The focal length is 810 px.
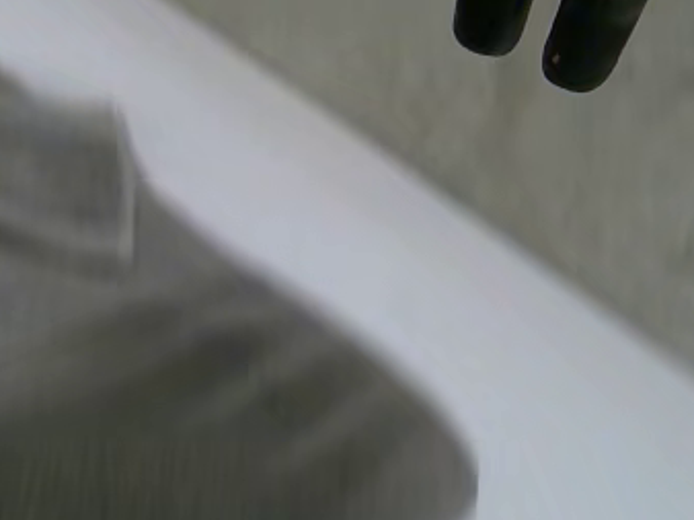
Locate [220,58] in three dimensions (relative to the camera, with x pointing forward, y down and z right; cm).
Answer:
(70.3, -17.6, -11.1)

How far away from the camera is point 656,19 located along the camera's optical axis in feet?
1.971

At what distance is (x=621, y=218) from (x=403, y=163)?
0.176 metres

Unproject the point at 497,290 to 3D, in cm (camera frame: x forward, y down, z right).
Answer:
(56.1, 2.1, 10.0)

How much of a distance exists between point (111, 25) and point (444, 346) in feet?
1.242

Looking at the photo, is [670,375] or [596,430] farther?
[670,375]

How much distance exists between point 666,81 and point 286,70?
0.311 meters

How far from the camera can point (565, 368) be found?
50.3 cm

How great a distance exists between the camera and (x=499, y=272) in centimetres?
59.7

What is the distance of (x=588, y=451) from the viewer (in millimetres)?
434

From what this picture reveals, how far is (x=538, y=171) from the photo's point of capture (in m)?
0.650

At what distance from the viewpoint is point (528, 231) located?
658mm

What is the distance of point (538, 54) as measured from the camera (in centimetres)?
63.9

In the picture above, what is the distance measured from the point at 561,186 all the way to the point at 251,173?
25.7 centimetres

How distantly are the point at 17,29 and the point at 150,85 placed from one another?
9.6 cm

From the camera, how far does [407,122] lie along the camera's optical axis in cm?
69.2

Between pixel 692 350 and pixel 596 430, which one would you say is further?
pixel 692 350

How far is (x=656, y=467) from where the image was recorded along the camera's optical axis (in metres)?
0.457

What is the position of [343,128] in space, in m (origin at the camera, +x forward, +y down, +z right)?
(0.708, -0.113, -0.004)

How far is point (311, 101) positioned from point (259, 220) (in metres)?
0.288

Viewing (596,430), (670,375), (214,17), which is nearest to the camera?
(596,430)

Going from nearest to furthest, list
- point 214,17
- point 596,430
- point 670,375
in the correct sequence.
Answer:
point 596,430 → point 670,375 → point 214,17

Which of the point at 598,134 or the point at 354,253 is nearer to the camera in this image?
the point at 354,253
